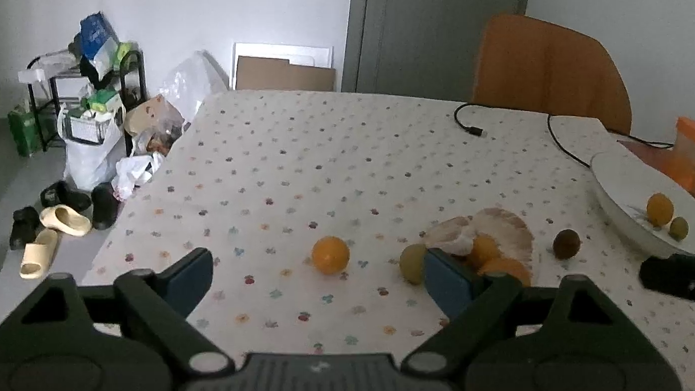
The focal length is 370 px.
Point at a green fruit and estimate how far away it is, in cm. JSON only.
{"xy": [412, 264], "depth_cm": 23.5}
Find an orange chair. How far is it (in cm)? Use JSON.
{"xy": [549, 66], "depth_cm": 73.4}
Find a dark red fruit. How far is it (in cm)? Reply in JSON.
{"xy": [566, 244], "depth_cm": 25.9}
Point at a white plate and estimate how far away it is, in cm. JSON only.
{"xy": [624, 191], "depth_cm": 35.1}
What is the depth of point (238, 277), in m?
0.23
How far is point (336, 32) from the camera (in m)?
1.64
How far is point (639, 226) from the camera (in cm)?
24.8
